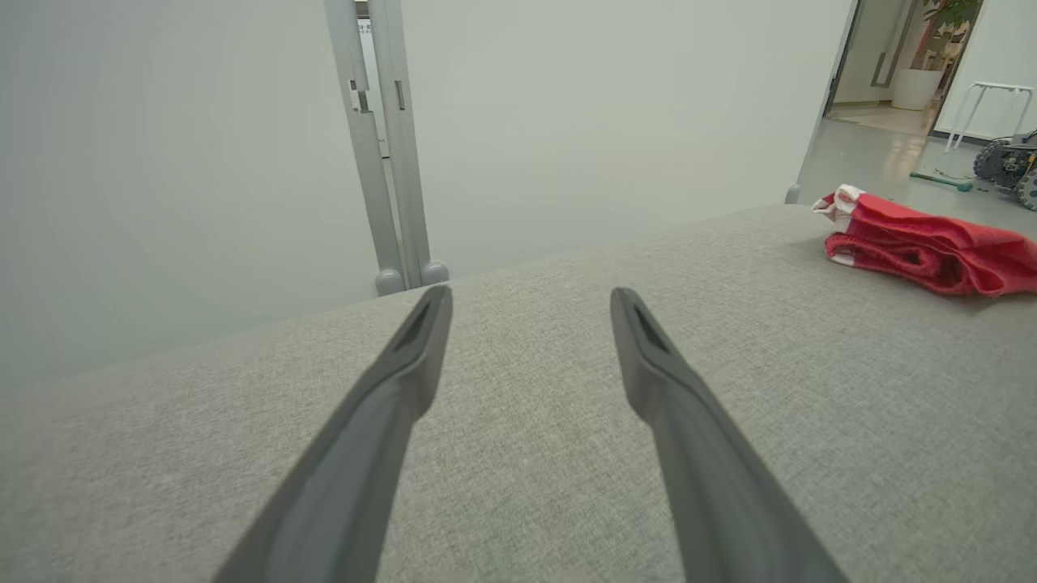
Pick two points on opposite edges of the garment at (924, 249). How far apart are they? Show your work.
Physical size ≈ 5.5 cm
Opposite edges: (915, 282), (934, 215)
Size in the image = √((934 - 915)² + (282 - 215)²) = 70 px
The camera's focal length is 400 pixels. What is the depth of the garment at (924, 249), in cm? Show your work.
Depth = focal length · physical size / size in the image = 400 · 5.5 / 70 = 31.4 cm
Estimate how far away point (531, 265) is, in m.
0.355
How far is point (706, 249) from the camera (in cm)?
37.5
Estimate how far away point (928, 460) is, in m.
0.173
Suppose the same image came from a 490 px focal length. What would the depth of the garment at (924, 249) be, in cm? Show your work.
Depth = focal length · physical size / size in the image = 490 · 5.5 / 70 = 38.5 cm
